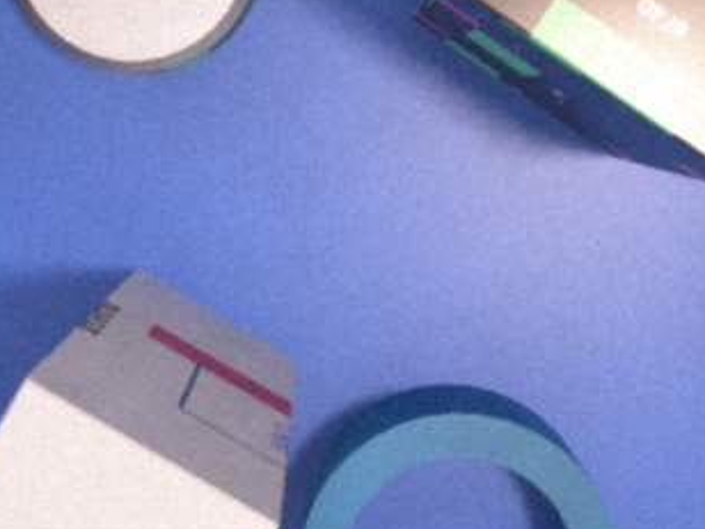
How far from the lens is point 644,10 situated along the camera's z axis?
0.343 m

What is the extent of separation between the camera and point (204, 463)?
0.350 meters

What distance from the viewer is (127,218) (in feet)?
1.734

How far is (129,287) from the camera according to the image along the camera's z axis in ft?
1.609
